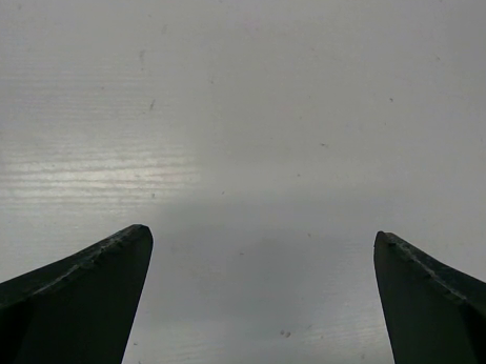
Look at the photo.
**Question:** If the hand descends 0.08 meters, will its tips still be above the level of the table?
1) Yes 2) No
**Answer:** 1

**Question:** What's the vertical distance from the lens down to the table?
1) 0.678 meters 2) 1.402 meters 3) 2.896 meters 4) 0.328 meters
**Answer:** 4

